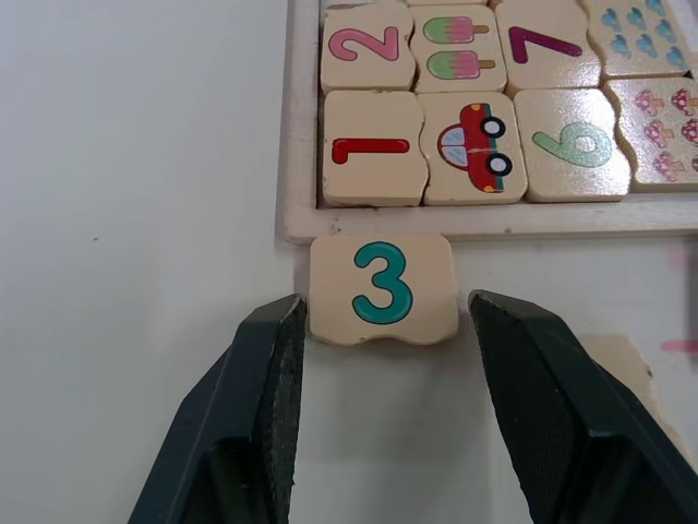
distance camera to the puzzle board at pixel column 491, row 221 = 0.110 m
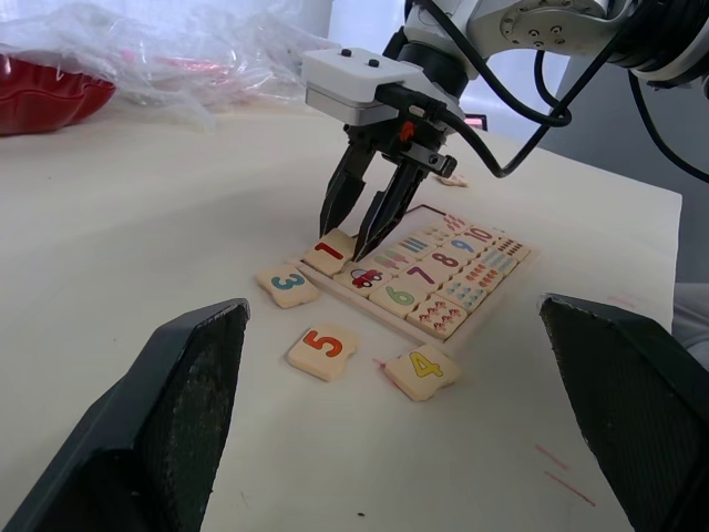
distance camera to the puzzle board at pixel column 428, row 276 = 0.308 m
